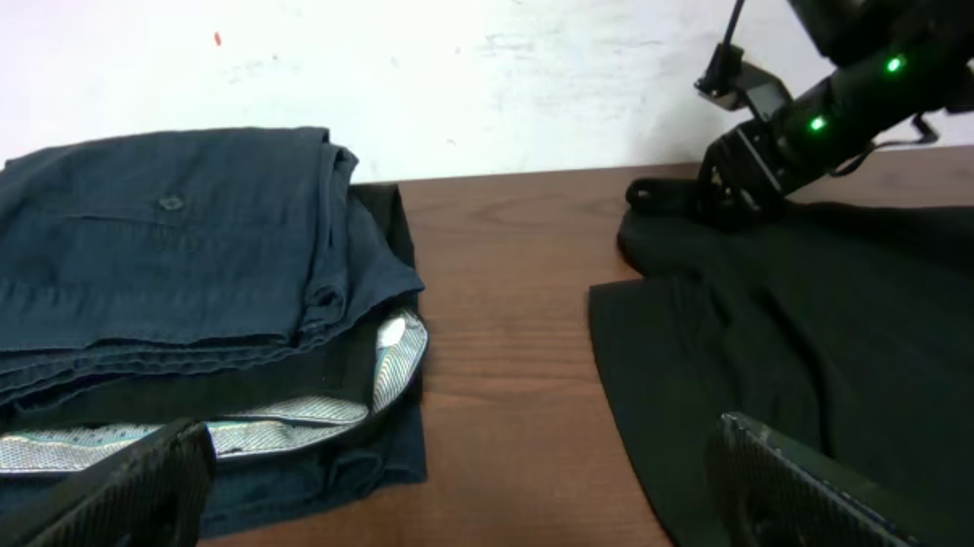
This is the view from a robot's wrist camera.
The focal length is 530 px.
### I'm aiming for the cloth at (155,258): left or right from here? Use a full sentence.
To center on the cloth at (155,258), the arm must translate left.

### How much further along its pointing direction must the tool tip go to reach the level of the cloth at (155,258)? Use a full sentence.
The forward offset of the cloth at (155,258) from the gripper's fingertips along the gripper's axis is 19.1 cm.

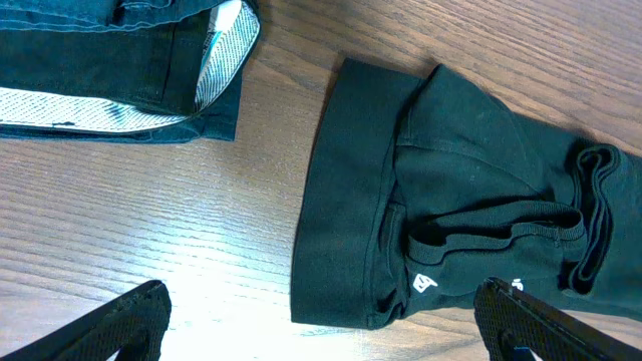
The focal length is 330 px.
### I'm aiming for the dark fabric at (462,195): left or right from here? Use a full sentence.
To center on the dark fabric at (462,195), the arm must translate right.

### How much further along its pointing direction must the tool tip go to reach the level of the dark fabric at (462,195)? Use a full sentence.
The forward offset of the dark fabric at (462,195) from the gripper's fingertips along the gripper's axis is 17.2 cm.

